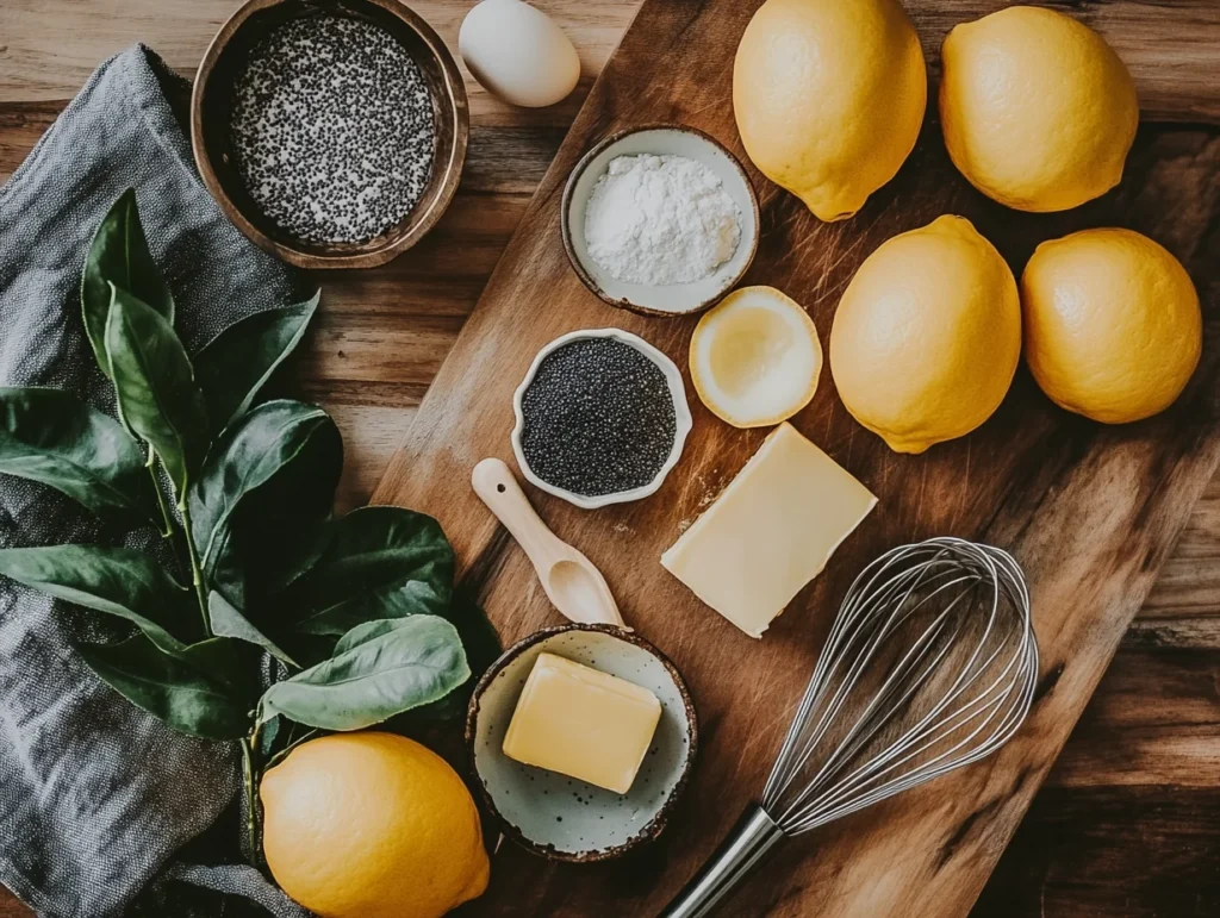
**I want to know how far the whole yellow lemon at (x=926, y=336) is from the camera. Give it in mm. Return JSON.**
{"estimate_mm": 510}

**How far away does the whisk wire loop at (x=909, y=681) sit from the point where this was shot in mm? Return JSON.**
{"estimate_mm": 574}

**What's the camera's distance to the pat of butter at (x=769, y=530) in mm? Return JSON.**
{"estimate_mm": 551}

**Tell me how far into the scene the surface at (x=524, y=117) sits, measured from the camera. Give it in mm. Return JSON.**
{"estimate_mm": 574}

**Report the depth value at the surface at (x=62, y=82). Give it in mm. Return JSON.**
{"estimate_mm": 570}

